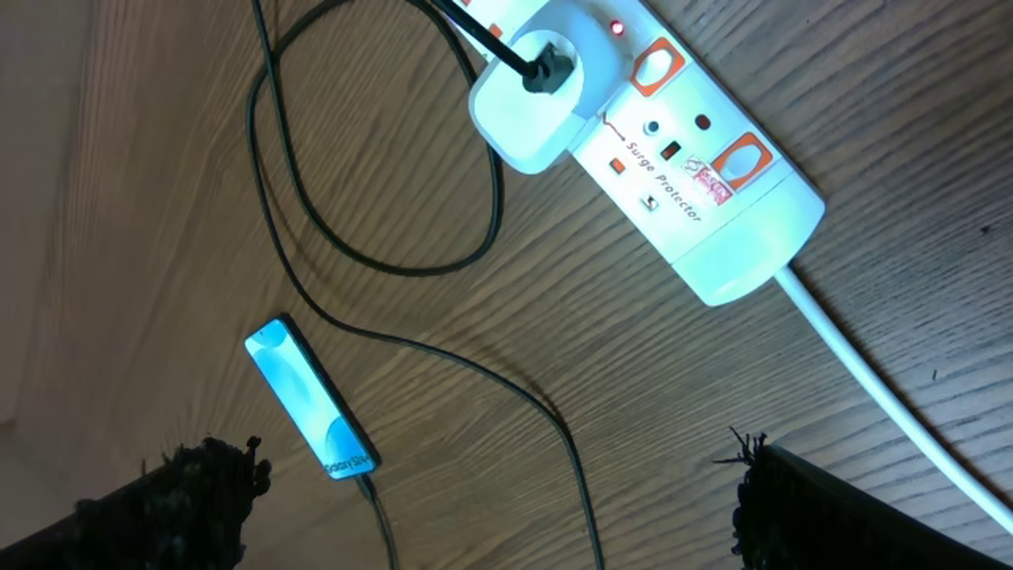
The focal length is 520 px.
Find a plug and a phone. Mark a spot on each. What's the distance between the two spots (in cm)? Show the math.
Plug: pixel (545, 67), depth ≈ 20.0 cm
Phone: pixel (309, 398), depth ≈ 45.1 cm
Gap in the image plane ≈ 26.3 cm
Depth gap = 45.1 - 20.0 = 25.1 cm
Total distance = √(gap in the image plane² + depth gap²) = √(26.3² + 25.1²) = 36.4 cm
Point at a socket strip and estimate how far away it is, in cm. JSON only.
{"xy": [695, 174], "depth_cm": 22.3}
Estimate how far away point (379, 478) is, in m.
0.462
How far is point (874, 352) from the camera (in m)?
0.238
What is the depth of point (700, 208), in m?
0.226
